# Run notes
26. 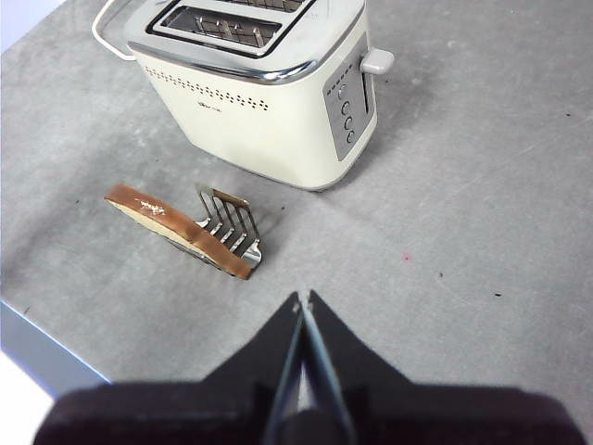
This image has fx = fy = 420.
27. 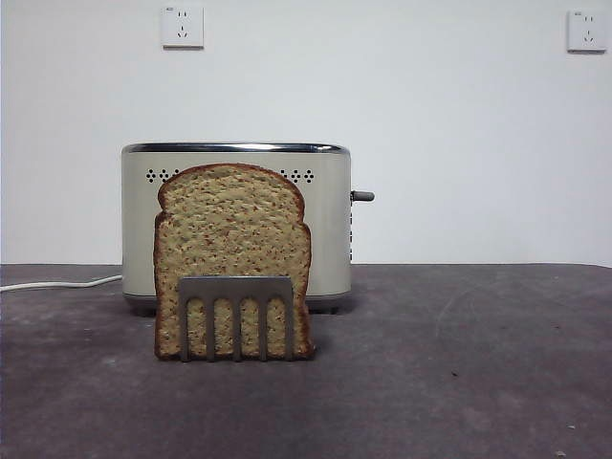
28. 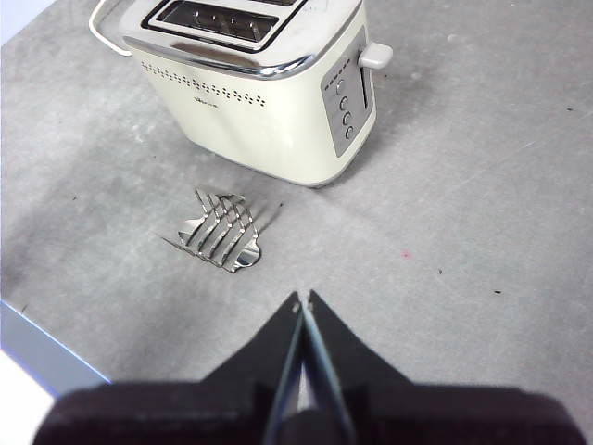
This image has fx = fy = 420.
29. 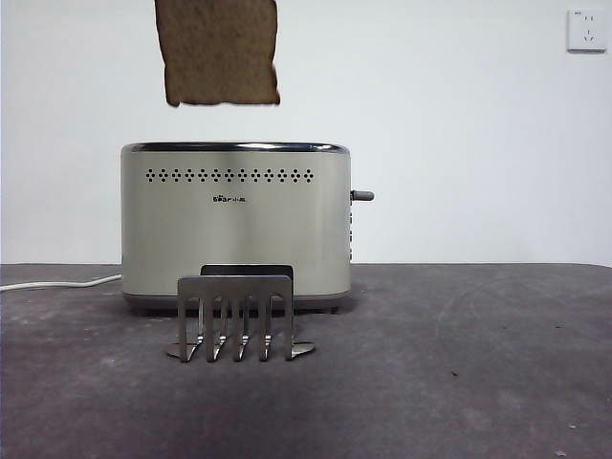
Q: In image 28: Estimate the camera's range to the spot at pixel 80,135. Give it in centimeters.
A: About 63.9 cm
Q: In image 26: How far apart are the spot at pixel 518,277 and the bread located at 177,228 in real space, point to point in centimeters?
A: About 31.7 cm
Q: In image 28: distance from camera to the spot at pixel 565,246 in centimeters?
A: About 39.8 cm
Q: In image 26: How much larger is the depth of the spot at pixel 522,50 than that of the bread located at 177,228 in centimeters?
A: About 19.3 cm
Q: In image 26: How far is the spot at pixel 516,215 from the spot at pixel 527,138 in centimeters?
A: About 10.6 cm
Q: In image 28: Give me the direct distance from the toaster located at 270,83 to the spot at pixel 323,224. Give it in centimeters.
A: About 17.3 cm
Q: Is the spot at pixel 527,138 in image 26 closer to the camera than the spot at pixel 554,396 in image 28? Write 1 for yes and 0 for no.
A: 0
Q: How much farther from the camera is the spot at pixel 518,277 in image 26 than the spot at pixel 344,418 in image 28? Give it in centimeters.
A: 32.5 cm
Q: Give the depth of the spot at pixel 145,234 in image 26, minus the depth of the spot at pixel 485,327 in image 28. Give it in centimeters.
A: 14.5 cm
